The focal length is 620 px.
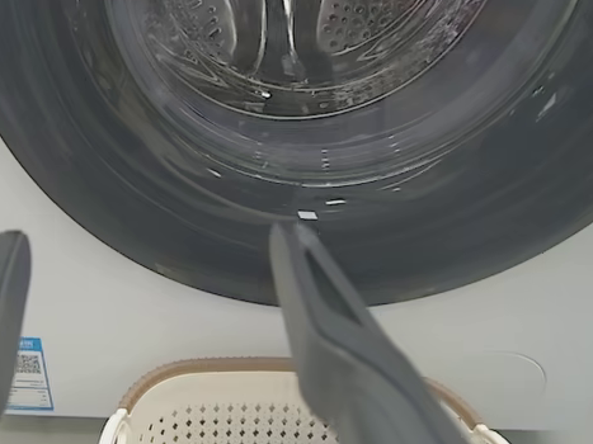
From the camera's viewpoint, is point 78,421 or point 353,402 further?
point 78,421

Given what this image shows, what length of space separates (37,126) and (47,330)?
8.38 inches

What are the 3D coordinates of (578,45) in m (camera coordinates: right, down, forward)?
(0.168, -0.109, 0.424)

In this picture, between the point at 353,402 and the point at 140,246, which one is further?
the point at 140,246

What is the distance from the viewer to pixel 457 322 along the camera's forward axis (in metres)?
0.565

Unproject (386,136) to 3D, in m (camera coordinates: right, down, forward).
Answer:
(0.064, -0.063, 0.486)

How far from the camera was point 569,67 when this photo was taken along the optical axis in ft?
1.412

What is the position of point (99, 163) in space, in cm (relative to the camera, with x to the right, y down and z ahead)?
(-13.1, -3.9, 41.2)

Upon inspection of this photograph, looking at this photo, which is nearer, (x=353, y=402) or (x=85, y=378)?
(x=353, y=402)

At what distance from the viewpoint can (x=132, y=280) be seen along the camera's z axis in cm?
49.9

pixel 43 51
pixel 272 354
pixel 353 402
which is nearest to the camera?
pixel 353 402

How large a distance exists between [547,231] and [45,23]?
14.14 inches

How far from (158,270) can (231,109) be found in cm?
13.1

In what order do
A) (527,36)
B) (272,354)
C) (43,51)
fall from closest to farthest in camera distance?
(43,51) < (527,36) < (272,354)

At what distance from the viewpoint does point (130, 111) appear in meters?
0.412

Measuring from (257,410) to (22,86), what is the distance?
1.109ft

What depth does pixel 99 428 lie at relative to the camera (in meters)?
0.614

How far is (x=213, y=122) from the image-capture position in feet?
1.488

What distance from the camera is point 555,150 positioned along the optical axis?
1.472 ft

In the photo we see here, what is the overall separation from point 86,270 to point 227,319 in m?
0.123

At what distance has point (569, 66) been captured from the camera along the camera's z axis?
43.0 centimetres

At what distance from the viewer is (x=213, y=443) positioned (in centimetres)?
56.3

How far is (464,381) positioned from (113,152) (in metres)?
0.377
